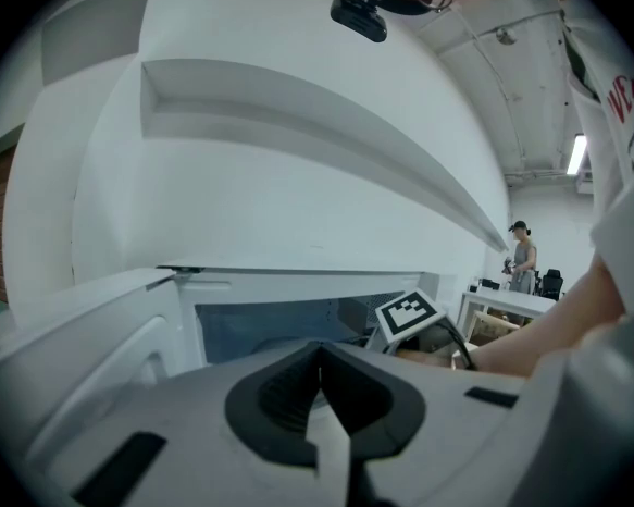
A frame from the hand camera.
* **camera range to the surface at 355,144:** 23 in.
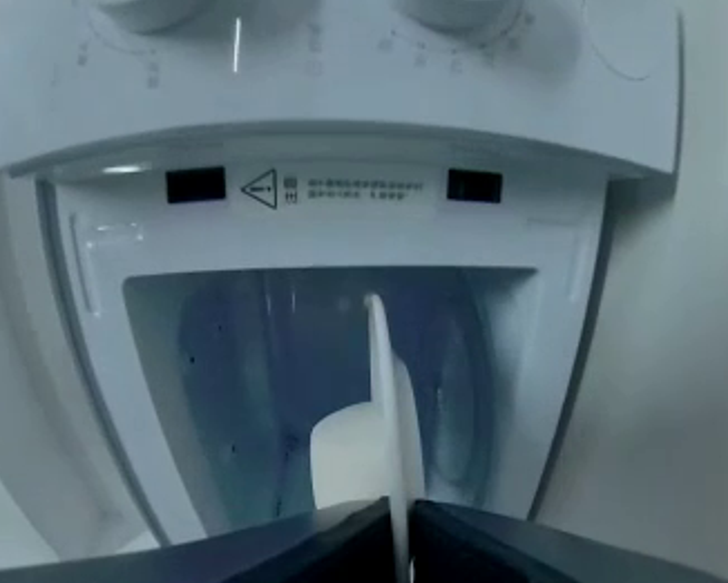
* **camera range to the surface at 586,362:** 7 in.
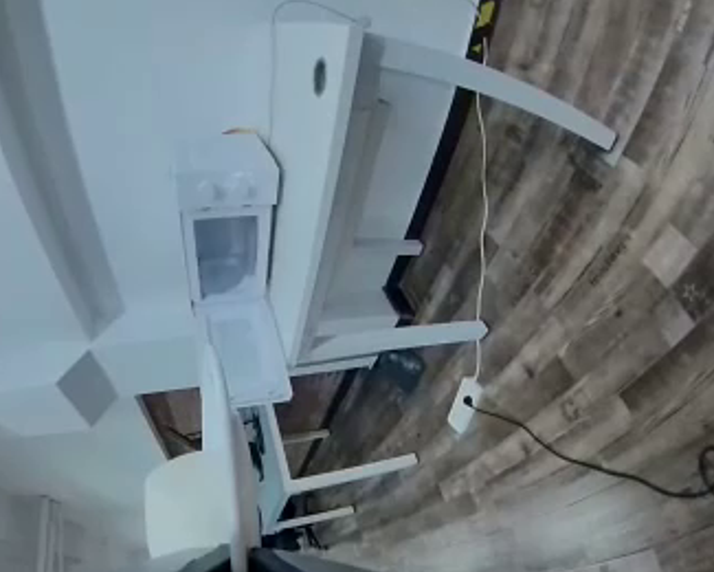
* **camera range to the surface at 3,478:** 52 in.
